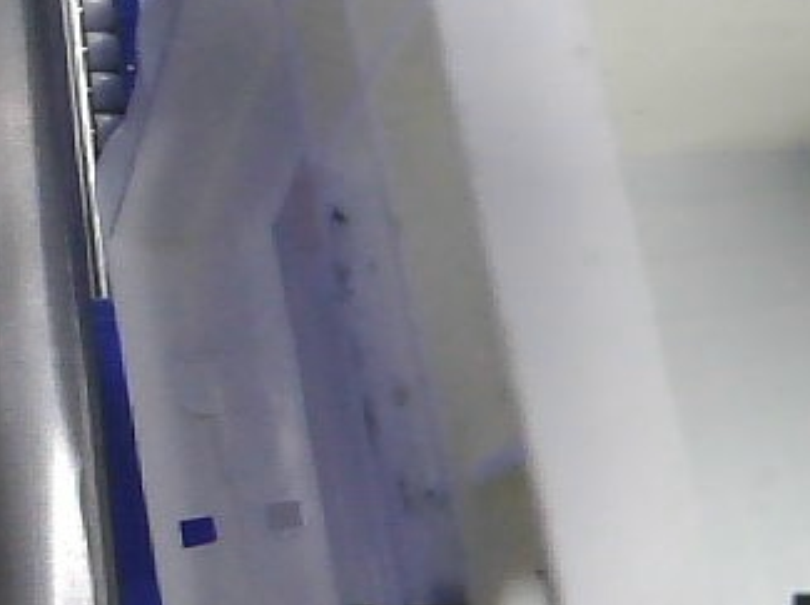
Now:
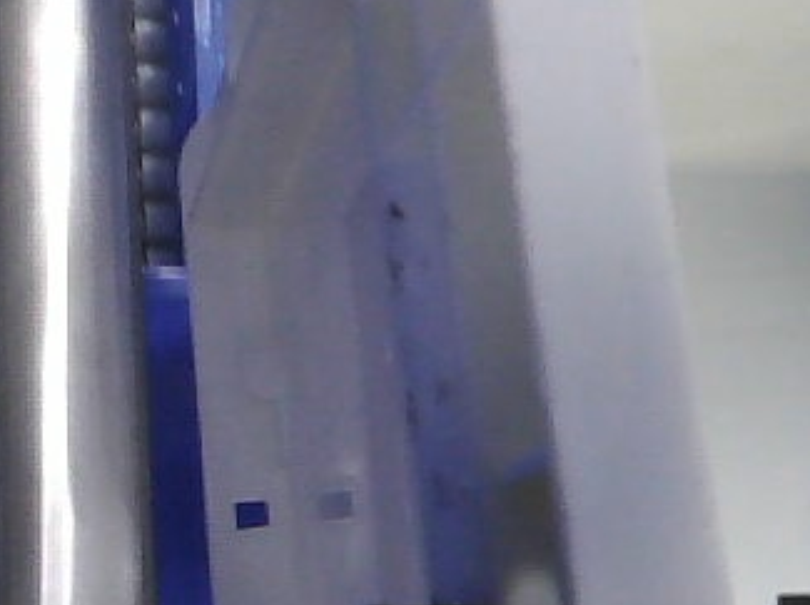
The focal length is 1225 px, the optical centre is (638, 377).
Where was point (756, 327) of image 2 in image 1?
[694, 308]
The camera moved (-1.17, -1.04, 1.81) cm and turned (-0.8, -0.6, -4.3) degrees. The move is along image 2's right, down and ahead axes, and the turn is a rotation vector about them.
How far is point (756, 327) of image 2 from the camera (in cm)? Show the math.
Same point in image 1: (694, 308)
Lens distortion: small
Without the rotation = (694, 308) rotated by (0.8, 0.6, 4.3) degrees = (713, 296)
Parallax in x = 713 − 756 = -43 px
Pixels from centre = 713 − 638 = 75 px
Depth = (focal length × move right − pixels from centre × move ahead) ÷ parallax = (1225 × (-1.17) − 75 × 1.81) ÷ (-43) = (-1433.25 − 135.75) ÷ (-43) = -1569 ÷ (-43) = 36.5 cm
